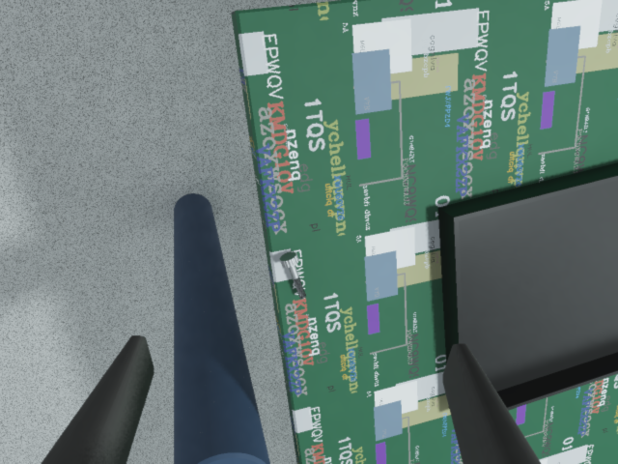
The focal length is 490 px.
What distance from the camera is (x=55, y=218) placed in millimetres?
1100

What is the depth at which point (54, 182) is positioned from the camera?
1073 mm

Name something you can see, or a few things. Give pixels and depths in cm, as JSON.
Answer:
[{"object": "tray", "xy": [535, 283], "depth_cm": 47.0}, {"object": "bolt", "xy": [291, 264], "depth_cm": 38.6}]

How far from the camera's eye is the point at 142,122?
107.4cm

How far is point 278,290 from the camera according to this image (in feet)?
1.336

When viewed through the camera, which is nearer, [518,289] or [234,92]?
[518,289]

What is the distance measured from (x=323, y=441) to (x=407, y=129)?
0.305 m

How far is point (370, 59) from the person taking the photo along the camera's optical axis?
1.176 feet

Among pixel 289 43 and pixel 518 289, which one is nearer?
pixel 289 43

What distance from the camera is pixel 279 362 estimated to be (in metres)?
1.389

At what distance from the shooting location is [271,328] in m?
1.342

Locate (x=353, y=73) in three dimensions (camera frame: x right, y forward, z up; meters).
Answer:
(0.033, 0.359, 0.115)

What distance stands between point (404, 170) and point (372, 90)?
70 millimetres

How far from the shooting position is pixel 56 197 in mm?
1085

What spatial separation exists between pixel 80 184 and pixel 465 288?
36.25 inches

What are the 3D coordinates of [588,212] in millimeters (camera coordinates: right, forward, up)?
(258, 456, 18)

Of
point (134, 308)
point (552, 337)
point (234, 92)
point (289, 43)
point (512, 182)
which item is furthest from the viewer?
point (134, 308)

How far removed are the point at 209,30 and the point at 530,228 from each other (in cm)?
83.9
